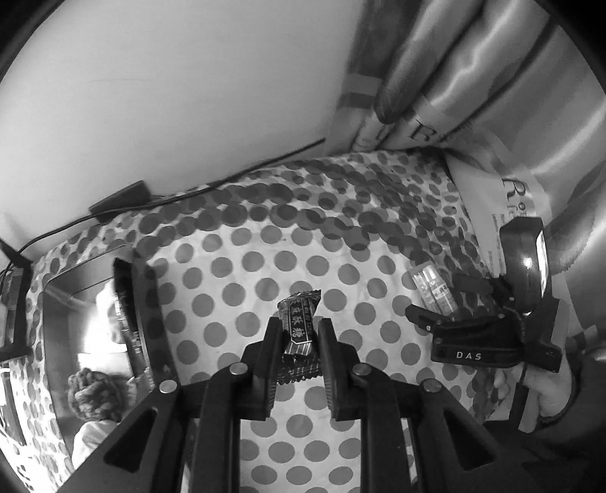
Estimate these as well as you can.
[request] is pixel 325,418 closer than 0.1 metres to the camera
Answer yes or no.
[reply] no
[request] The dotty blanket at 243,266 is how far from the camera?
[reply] 0.238 metres
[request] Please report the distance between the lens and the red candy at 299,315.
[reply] 0.120 metres
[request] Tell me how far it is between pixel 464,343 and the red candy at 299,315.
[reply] 0.133 metres
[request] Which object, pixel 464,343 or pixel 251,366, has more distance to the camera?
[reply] pixel 464,343
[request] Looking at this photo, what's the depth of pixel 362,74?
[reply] 0.217 metres
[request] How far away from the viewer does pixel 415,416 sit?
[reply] 0.058 metres
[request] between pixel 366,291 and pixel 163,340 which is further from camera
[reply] pixel 366,291
